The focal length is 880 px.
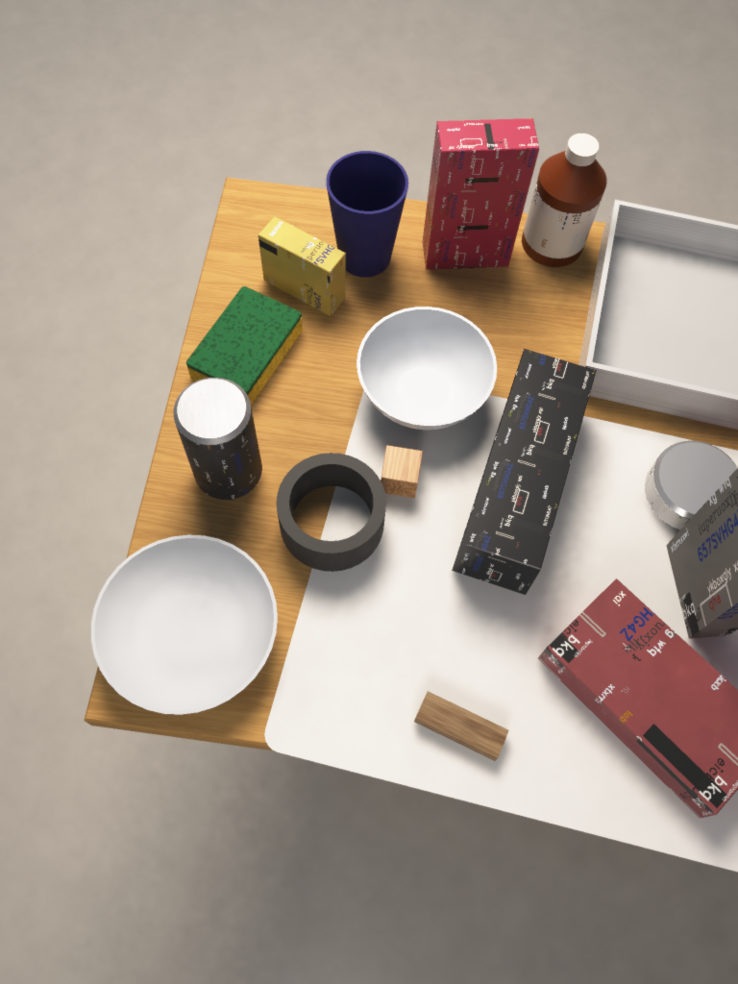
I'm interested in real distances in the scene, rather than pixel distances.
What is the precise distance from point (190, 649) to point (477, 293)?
1.581ft

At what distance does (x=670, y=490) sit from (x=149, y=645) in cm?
49.7

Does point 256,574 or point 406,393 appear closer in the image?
point 256,574

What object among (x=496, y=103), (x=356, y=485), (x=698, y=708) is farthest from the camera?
(x=496, y=103)

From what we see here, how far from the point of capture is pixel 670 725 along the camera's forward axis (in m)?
0.729

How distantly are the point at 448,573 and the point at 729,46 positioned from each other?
6.634 feet

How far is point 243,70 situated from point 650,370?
1628 mm

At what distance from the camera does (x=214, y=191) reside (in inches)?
77.78

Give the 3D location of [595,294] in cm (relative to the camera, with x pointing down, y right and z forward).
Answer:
(-20.7, 23.8, 92.4)

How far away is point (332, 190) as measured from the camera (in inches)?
34.99

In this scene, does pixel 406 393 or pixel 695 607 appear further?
pixel 406 393

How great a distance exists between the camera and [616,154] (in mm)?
2055

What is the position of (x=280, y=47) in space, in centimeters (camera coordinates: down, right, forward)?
(-109.8, -22.0, 217.3)

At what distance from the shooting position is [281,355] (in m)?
0.901

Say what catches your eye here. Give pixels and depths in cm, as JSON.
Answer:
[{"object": "can", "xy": [685, 479], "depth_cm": 82.7}, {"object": "box", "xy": [652, 696], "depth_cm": 73.8}]

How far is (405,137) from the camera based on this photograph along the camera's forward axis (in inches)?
81.06

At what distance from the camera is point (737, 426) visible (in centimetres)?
88.8

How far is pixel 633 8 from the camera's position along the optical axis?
2268mm
